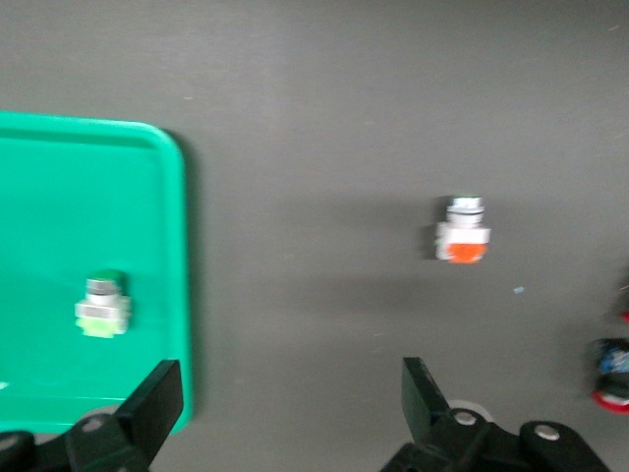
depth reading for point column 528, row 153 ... 366 mm
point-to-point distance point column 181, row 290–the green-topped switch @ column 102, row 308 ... 81 mm
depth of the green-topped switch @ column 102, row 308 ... 369 mm
